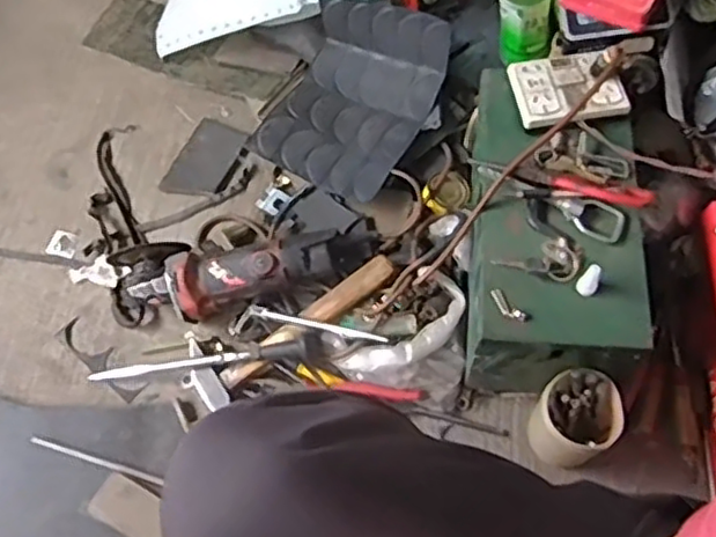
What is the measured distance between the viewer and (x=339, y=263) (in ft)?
2.721

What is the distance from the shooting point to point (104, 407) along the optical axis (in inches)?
32.62

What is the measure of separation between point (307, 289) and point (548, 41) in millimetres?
405

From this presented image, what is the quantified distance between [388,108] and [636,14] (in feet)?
0.965

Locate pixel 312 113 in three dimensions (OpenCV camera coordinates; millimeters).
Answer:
(-55, -190, 933)

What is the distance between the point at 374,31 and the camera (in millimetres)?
918

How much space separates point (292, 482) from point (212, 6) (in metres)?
0.779

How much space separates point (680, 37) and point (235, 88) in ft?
1.792

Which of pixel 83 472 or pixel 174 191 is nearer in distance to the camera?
pixel 83 472

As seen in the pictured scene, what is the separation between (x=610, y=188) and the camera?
0.725 m

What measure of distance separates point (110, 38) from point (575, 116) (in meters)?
0.637

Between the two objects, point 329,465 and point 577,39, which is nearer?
point 329,465

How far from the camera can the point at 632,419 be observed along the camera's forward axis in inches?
31.05

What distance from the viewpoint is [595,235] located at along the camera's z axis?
2.383ft

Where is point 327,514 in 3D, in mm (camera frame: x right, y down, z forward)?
(-14, 115, 353)

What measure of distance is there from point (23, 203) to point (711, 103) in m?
0.811

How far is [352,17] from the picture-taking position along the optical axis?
3.010 ft

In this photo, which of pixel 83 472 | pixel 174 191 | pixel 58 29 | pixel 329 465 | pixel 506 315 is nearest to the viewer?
pixel 329 465

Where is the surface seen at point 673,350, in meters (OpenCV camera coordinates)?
(0.343, 0.089, 0.807)

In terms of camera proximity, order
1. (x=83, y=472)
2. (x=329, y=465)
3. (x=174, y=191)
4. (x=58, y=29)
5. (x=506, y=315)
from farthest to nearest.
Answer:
(x=58, y=29)
(x=174, y=191)
(x=83, y=472)
(x=506, y=315)
(x=329, y=465)

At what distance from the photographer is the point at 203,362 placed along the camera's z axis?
2.694 ft

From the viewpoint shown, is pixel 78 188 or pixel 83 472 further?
pixel 78 188

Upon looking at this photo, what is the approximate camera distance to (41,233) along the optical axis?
0.914 meters
